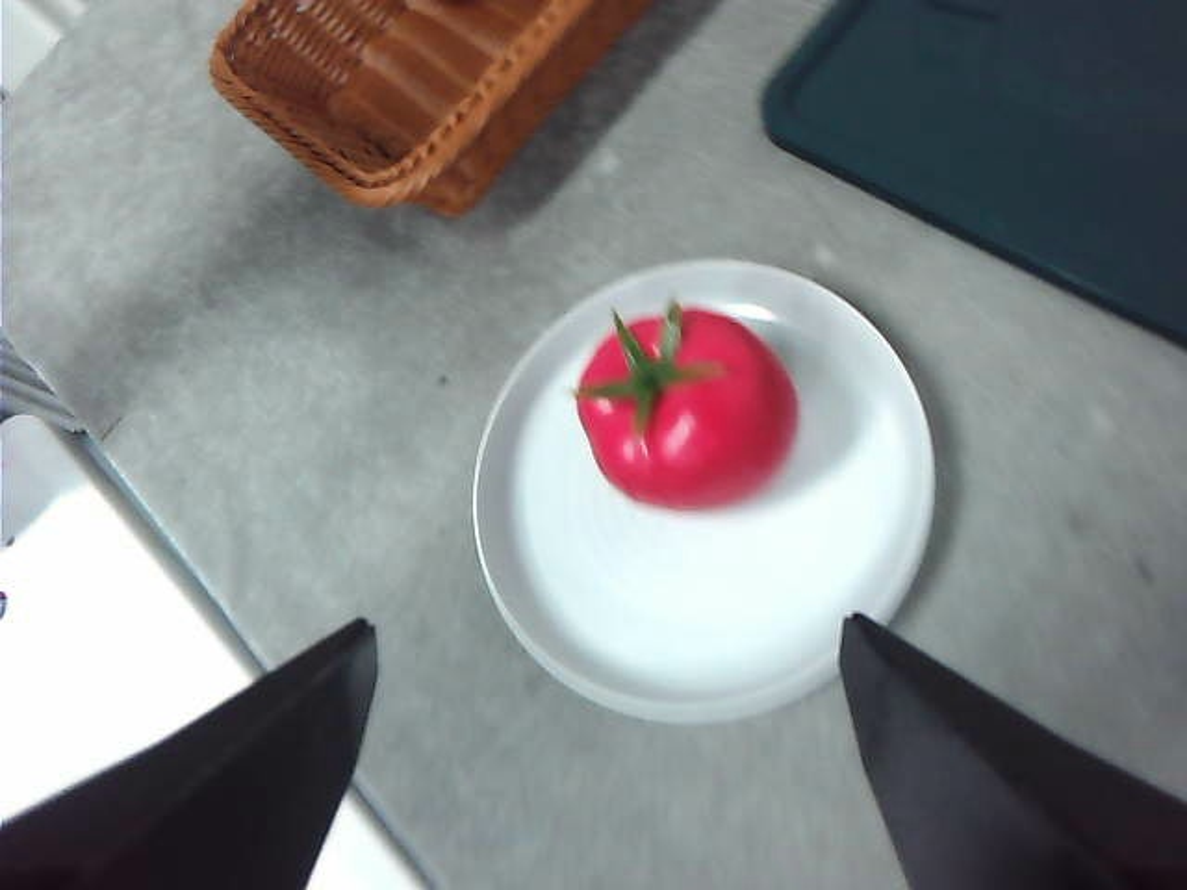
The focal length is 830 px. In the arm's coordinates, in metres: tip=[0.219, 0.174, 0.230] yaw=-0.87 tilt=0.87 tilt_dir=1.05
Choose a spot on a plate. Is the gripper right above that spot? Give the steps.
Plate: at (674, 616)
Spot straight below the gripper: (818, 754)
Gap right in the image ≈ -0.050 m
Gap up in the image ≈ 0.051 m
Image right, in the arm's axes = (cos(yaw), sin(yaw)) = (cos(-0.87), sin(-0.87)) = (0.645, -0.764)
Image up, in the arm's axes = (-sin(yaw), cos(yaw)) = (0.764, 0.645)
Move = gap right × image right + gap up × image up = -0.050 × (0.645, -0.764) + 0.051 × (0.764, 0.645) = (0.007, 0.071) m
Goal = tip + move = (0.219, 0.174) + (0.007, 0.071) = (0.226, 0.245) m
Distance to move = √(0.007² + 0.071²) = 0.071 m
Lined up (within 0.02 m)? 0.071 ≥ 0.02, so no
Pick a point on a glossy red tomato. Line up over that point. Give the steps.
Glossy red tomato: at (687, 399)
Spot straight below the gripper: (818, 754)
Gap right in the image ≈ -0.023 m
Gap up in the image ≈ 0.109 m
Image right, in the arm's axes = (cos(yaw), sin(yaw)) = (cos(-0.87), sin(-0.87)) = (0.645, -0.764)
Image up, in the arm's axes = (-sin(yaw), cos(yaw)) = (0.764, 0.645)
Move = gap right × image right + gap up × image up = -0.023 × (0.645, -0.764) + 0.109 × (0.764, 0.645) = (0.068, 0.088) m
Goal = tip + move = (0.219, 0.174) + (0.068, 0.088) = (0.287, 0.262) m
Distance to move = √(0.068² + 0.088²) = 0.111 m
Lined up already (within 0.02 m)? 0.111 ≥ 0.02, so no
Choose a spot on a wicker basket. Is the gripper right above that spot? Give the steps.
Wicker basket: at (405, 101)
Spot straight below the gripper: (818, 754)
Gap right in the image ≈ -0.193 m
Gap up in the image ≈ 0.347 m
Image right, in the arm's axes = (cos(yaw), sin(yaw)) = (cos(-0.87), sin(-0.87)) = (0.645, -0.764)
Image up, in the arm's axes = (-sin(yaw), cos(yaw)) = (0.764, 0.645)
Move = gap right × image right + gap up × image up = -0.193 × (0.645, -0.764) + 0.347 × (0.764, 0.645) = (0.141, 0.371) m
Goal = tip + move = (0.219, 0.174) + (0.141, 0.371) = (0.360, 0.545) m
Distance to move = √(0.141² + 0.371²) = 0.397 m
Lined up (within 0.02 m)? 0.397 ≥ 0.02, so no
